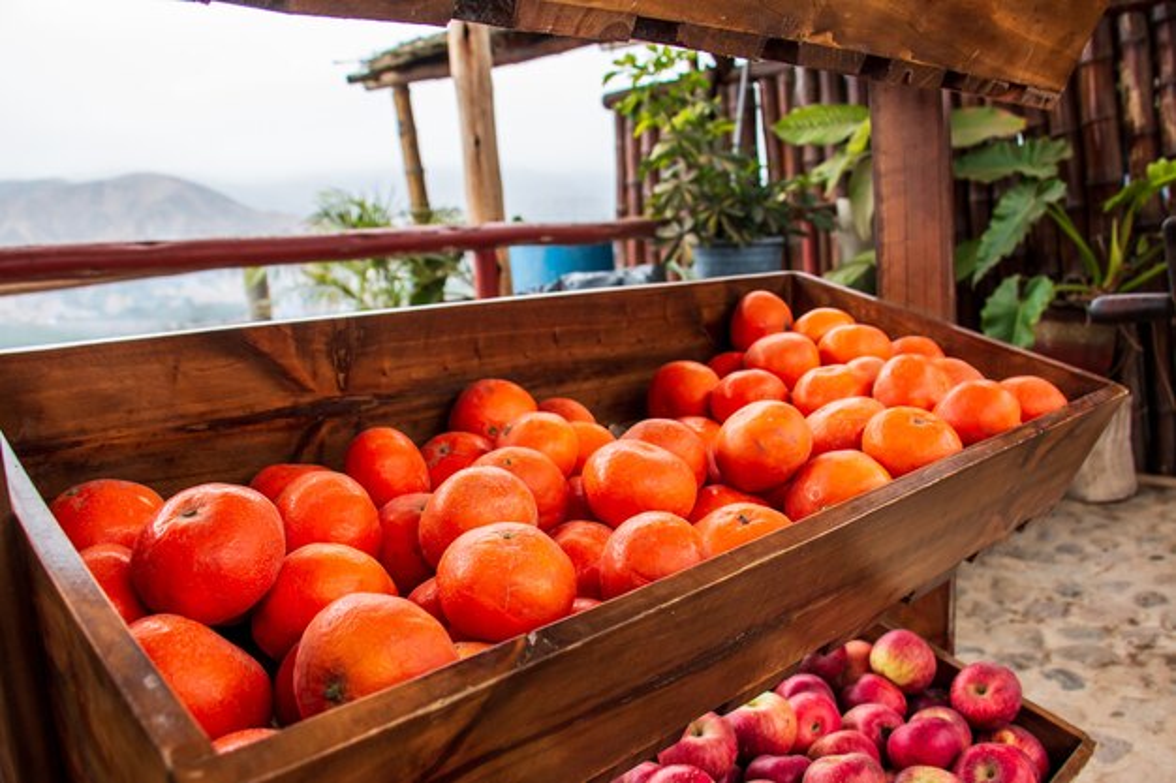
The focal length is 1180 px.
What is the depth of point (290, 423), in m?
0.945
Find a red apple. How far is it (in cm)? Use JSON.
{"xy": [925, 744], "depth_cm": 99.9}
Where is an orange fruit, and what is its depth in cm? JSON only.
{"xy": [365, 650], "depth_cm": 65.4}
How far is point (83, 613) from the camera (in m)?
0.608
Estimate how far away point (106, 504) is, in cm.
79.9
